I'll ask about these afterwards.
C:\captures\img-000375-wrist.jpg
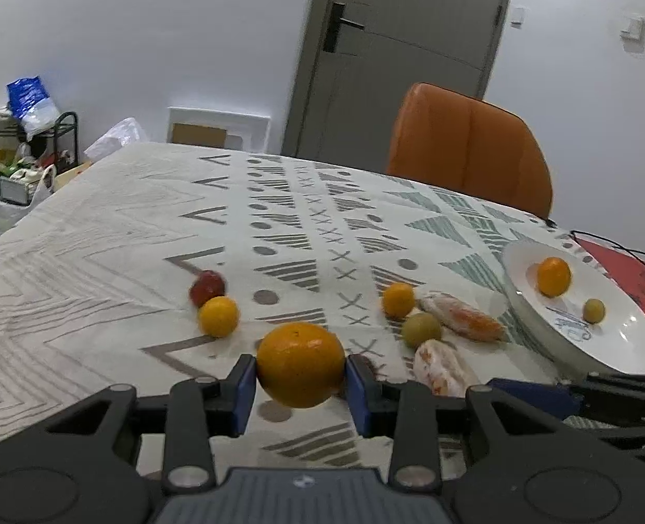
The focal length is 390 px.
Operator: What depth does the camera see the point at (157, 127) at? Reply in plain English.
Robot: The camera is 156.0 centimetres from the point at (157, 127).
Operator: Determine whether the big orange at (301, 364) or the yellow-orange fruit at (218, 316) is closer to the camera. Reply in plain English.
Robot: I'd say the big orange.
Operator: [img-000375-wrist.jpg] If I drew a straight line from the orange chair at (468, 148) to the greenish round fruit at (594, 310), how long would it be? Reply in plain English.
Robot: About 60.5 centimetres.
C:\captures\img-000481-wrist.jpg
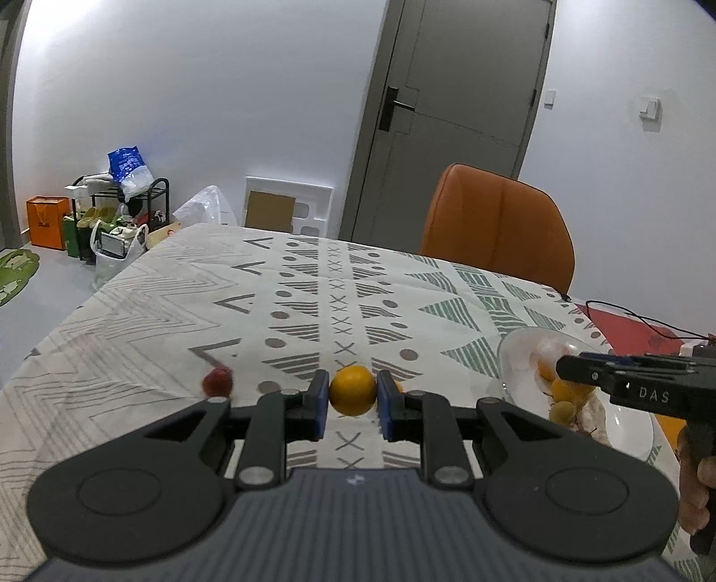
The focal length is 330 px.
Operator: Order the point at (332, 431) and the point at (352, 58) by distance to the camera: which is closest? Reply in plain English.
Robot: The point at (332, 431) is the nearer one.
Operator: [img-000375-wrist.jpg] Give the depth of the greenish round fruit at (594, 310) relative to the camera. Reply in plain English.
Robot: It's 32.0 centimetres away.
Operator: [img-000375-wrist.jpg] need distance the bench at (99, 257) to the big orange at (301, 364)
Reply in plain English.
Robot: It's about 19.5 centimetres.
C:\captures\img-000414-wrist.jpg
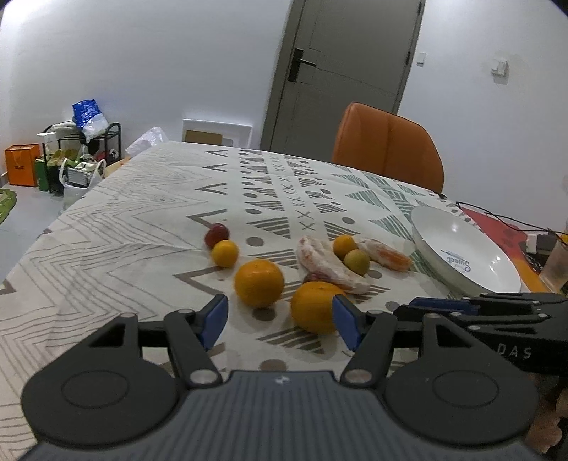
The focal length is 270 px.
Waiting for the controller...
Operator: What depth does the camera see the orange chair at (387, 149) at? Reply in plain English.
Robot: Looks like 82.5 centimetres.
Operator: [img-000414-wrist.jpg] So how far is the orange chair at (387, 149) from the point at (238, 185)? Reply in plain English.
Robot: Roughly 66.7 centimetres in a straight line.
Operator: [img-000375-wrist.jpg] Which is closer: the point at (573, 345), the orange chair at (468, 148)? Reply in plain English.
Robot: It looks like the point at (573, 345) is nearer.
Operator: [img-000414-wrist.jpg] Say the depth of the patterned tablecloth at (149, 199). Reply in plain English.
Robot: Somewhere near 28.8 centimetres.
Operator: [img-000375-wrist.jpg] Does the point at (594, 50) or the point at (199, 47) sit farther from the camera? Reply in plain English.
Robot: I'd go with the point at (199, 47).
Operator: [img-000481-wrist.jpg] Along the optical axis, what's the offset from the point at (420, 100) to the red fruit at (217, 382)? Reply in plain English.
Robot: Around -117.4 centimetres, I think.
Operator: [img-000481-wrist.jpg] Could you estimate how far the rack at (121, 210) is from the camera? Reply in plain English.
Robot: Around 143.9 centimetres.
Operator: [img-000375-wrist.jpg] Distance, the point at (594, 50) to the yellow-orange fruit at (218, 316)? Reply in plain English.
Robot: ~143.4 centimetres
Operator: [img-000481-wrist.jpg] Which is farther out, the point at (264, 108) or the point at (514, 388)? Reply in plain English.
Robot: the point at (264, 108)
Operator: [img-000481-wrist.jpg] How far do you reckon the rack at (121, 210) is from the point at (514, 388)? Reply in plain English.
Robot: About 191.7 centimetres apart.
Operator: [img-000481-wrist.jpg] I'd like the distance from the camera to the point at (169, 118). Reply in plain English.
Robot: I'd estimate 138.0 centimetres.
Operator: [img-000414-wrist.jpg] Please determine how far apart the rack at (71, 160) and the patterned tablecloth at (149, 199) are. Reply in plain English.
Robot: It's about 169.2 centimetres.
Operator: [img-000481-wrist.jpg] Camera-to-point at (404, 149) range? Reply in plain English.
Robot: 153.2 centimetres or so.
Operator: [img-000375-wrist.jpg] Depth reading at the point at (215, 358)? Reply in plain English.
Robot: Its depth is about 20.5 centimetres.
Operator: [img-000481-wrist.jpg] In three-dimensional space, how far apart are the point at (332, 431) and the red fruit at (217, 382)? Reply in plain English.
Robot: 9.2 centimetres or so.
